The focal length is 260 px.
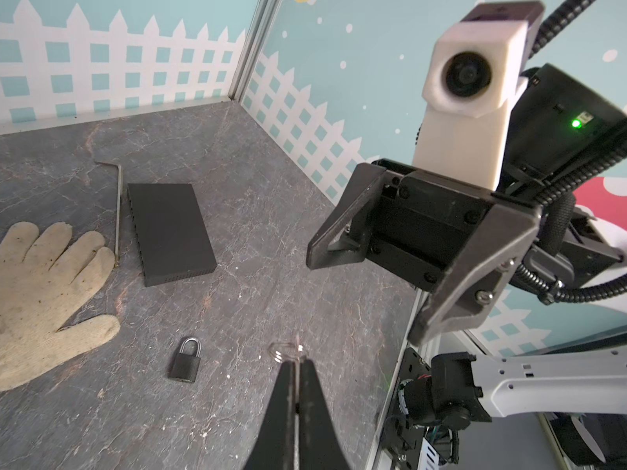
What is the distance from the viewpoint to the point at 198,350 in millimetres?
352

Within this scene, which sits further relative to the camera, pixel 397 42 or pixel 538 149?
pixel 397 42

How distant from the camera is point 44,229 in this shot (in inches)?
12.73

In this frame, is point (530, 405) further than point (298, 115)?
No

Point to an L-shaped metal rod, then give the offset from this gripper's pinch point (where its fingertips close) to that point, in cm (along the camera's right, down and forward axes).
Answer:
[118,210], offset (-29.5, -8.3, 29.0)

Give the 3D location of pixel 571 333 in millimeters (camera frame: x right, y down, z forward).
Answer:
(566, 203, 630)

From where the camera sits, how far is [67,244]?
1.071 ft

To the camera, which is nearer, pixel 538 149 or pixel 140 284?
pixel 538 149

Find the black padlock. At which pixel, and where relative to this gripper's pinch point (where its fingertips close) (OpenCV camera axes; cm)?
(186,361), offset (-15.8, 10.5, 23.8)

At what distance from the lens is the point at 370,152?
2.157 ft

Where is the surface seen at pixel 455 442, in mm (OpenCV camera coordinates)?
(247, 342, 493)

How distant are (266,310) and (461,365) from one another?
31.1 centimetres

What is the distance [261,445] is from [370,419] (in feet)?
1.531

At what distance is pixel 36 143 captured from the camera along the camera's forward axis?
1.212 feet

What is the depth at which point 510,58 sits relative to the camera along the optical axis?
111mm

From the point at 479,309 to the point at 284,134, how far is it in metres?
0.698

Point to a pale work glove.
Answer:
(11, 300)

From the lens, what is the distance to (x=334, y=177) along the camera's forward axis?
0.733 m

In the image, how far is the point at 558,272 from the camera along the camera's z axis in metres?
0.221

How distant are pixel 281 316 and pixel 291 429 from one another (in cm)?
40.2

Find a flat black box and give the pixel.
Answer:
[168,232]
